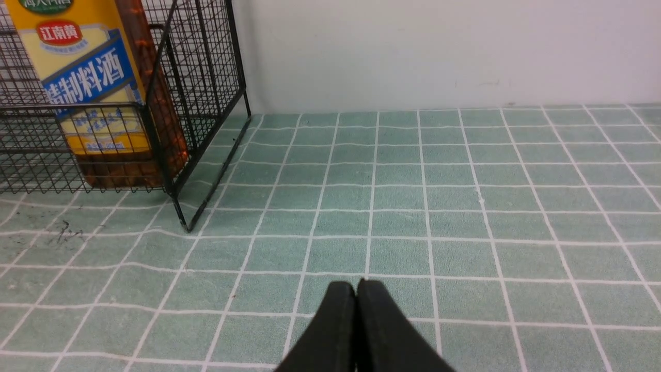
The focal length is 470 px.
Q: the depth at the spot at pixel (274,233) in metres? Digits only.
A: 0.392
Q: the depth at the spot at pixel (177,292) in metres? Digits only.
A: 0.342
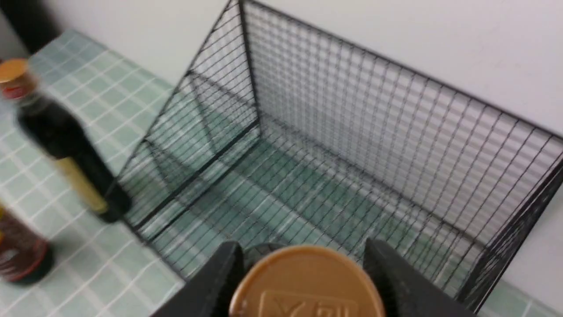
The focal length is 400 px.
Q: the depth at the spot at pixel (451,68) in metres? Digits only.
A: 0.354
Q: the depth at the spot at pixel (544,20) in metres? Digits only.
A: 0.278
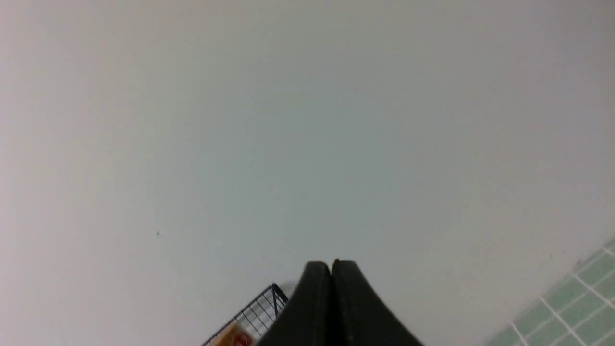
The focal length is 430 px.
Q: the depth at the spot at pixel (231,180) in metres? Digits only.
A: 0.577
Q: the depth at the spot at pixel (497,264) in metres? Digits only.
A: 0.562
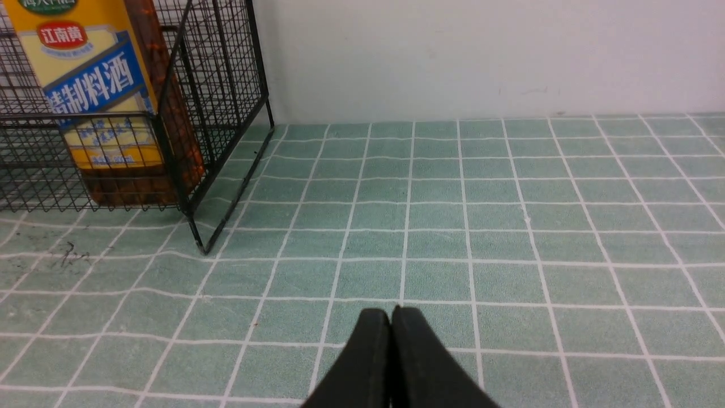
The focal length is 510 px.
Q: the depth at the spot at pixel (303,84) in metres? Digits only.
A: 0.563
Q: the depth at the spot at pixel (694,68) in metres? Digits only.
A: 0.522
